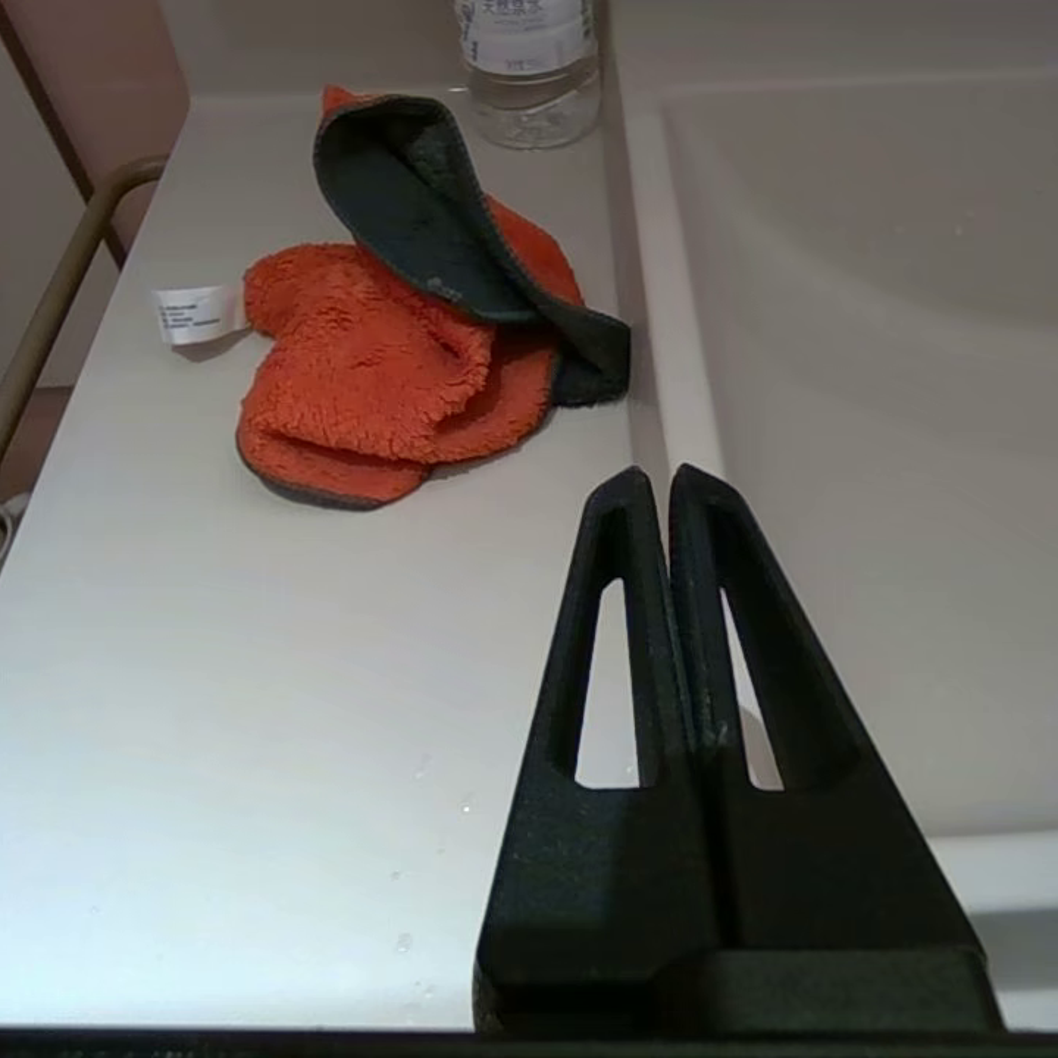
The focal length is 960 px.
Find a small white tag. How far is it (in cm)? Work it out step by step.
Pixel: (199, 310)
Opposite edges: (158, 319), (241, 308)
Span in pixels = √((241 − 158)² + (319 − 308)²) = 84 px
Physical span ≈ 3.1 cm
Distance = focal length × physical span / span in pixels = 960 × 3.1 / 84 = 35.4 cm
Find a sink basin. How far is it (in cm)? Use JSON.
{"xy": [1008, 266], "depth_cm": 44.7}
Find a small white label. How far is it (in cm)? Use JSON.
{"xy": [512, 46], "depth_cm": 43.6}
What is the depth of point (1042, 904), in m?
0.21
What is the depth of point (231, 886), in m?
0.26
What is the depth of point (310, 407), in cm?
31.7
